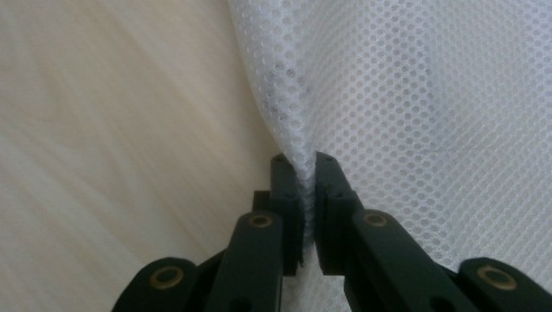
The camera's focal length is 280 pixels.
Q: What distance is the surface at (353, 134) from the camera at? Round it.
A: Approximately 11 cm
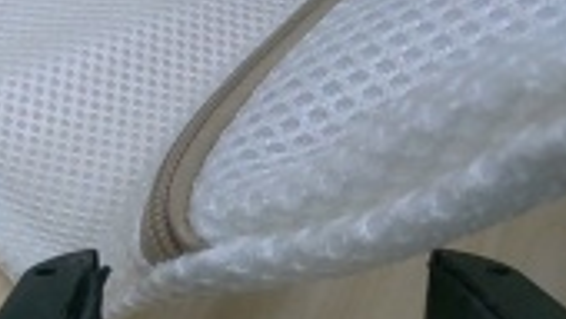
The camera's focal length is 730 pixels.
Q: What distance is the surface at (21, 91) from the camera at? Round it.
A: Approximately 21 cm
